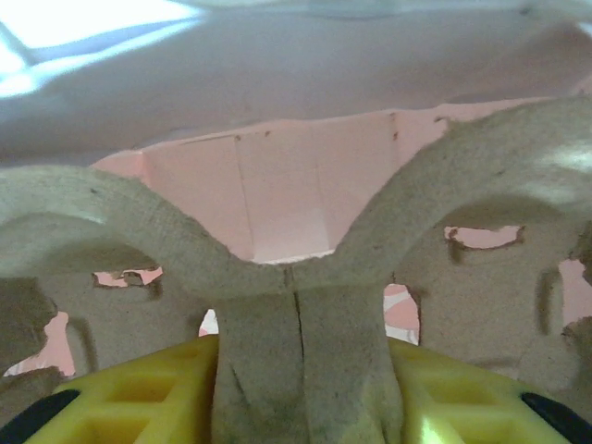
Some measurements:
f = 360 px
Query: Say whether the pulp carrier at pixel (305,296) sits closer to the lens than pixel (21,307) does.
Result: Yes
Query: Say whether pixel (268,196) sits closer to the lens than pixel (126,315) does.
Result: No
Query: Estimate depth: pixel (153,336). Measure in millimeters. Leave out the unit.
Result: 101
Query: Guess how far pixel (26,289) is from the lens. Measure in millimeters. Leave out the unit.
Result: 99
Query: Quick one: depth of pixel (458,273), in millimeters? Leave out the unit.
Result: 92
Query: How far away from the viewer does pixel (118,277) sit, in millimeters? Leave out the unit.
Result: 102
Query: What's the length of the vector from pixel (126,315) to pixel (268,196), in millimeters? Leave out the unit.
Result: 225
